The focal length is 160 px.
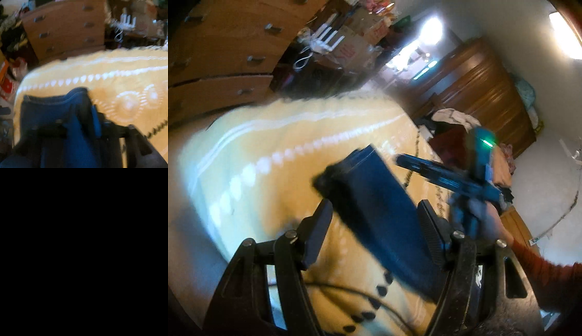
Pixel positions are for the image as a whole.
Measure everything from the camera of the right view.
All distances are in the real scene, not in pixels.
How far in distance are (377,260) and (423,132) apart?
171.5 centimetres

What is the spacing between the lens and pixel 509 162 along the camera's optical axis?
1.662 m

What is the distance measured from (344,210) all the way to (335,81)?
4.529 ft

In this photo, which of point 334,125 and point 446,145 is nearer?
point 334,125

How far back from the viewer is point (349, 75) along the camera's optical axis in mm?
1396

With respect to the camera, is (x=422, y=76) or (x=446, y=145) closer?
(x=446, y=145)

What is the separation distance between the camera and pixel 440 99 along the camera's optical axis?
1.866 meters

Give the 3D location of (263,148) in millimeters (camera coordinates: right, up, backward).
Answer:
(-116, 18, -140)

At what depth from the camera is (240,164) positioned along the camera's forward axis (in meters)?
0.109

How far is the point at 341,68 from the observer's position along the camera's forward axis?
116.8 centimetres

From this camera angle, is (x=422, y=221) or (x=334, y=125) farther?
(x=334, y=125)

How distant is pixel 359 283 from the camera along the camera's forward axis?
13.0cm

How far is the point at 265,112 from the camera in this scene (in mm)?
164

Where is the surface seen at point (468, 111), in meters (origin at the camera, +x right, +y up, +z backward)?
(1.329, 0.740, -1.845)

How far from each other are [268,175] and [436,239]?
14.9 centimetres

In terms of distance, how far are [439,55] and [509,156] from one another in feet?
6.487

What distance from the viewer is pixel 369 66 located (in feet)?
5.460
